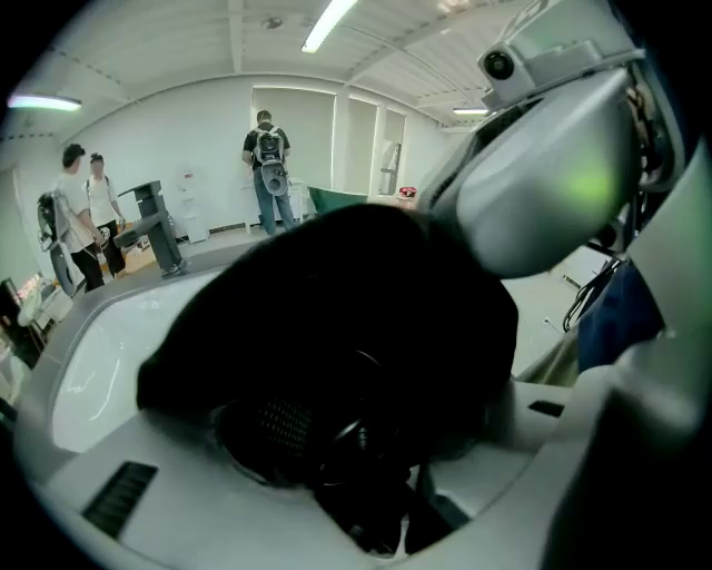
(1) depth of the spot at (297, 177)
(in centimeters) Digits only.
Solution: 290.2
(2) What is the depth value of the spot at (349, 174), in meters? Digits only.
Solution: 3.387
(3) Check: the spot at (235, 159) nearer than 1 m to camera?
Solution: No.
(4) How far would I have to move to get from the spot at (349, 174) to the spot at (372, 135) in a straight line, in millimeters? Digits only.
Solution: 1071
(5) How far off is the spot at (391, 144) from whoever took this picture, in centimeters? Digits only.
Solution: 336.3
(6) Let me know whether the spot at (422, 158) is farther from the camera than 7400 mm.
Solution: No.
